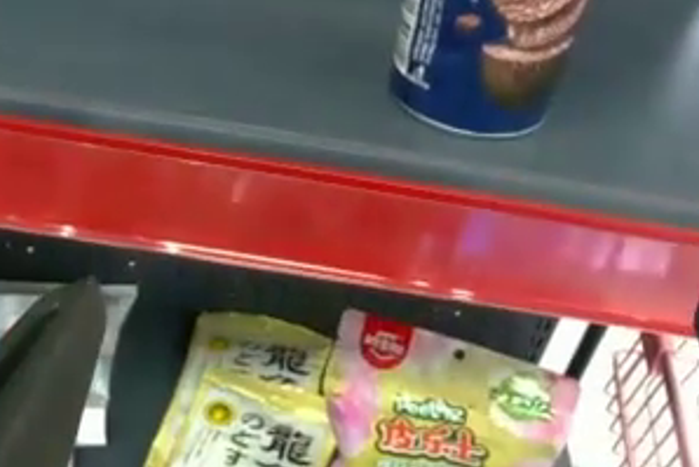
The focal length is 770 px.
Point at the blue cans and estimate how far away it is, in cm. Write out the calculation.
Position in the image: (493, 3)
Edge pixels: (401, 4), (576, 26)
Apparent size = √((576 − 401)² + (26 − 4)²) = 176 px
Real size ≈ 6.2 cm
Distance from the camera = focal length × real size / apparent size = 770 × 6.2 / 176 = 27.1 cm
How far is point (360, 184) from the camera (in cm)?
27.4
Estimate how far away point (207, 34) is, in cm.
32.7
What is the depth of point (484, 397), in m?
0.522
